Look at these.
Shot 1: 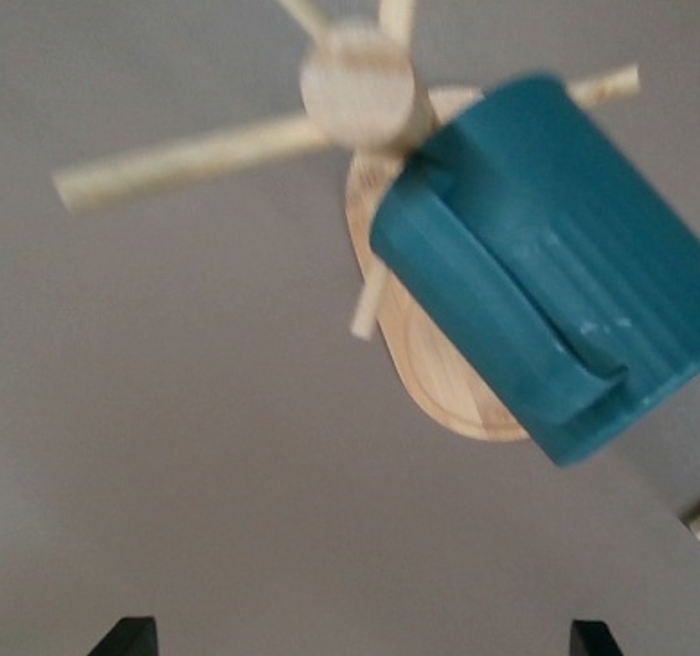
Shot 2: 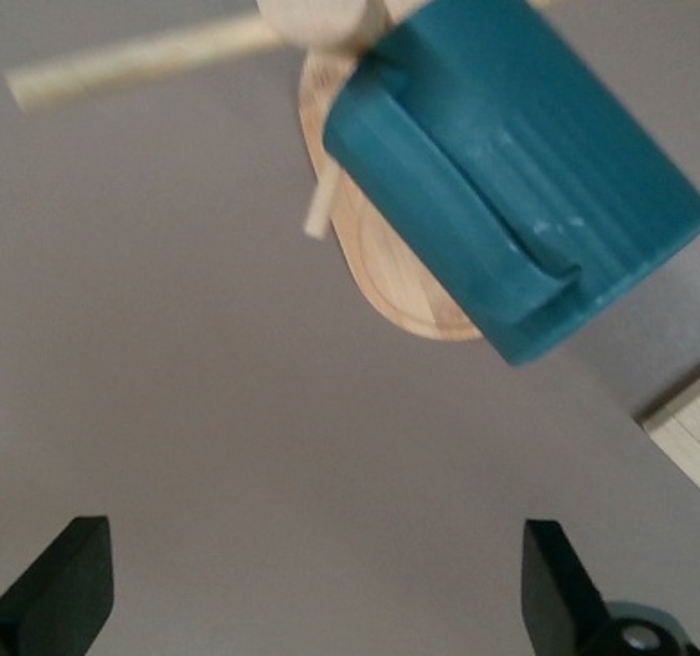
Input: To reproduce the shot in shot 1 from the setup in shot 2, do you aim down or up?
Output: up
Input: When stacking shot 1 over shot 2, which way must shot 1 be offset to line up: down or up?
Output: up
